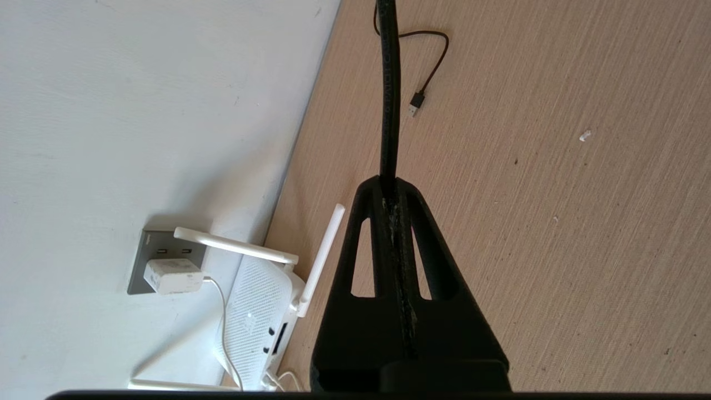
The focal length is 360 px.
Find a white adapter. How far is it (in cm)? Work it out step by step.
Pixel: (172, 275)
Edge pixels: (174, 258), (175, 294)
Size in pixels = sqrt((175 - 174)^2 + (294 - 258)^2) = 36 px
True size ≈ 4.5 cm
Distance from the camera = focal length * true size / size in pixels = 360 * 4.5 / 36 = 45.0 cm
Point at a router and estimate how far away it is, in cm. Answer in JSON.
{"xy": [255, 321], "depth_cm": 50.7}
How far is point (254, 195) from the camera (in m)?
0.54
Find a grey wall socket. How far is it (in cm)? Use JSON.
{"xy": [139, 267], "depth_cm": 43.9}
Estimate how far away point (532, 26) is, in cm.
36.9
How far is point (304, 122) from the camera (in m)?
0.55
